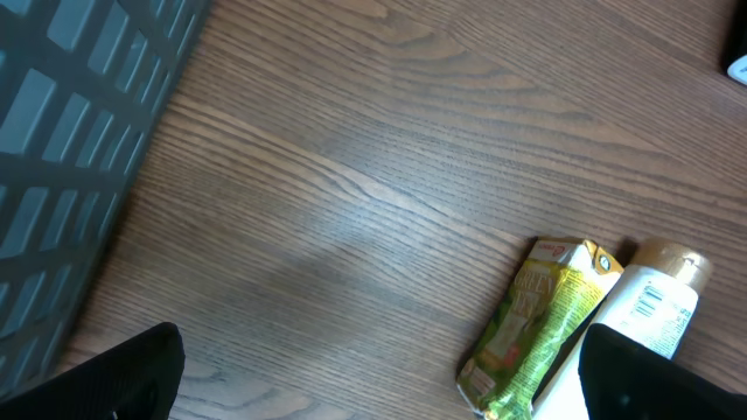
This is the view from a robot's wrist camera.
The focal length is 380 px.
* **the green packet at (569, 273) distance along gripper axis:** 13.0 cm.
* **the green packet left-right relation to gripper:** Right.
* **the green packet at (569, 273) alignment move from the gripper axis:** Right by 12.5 cm / down by 7.1 cm.
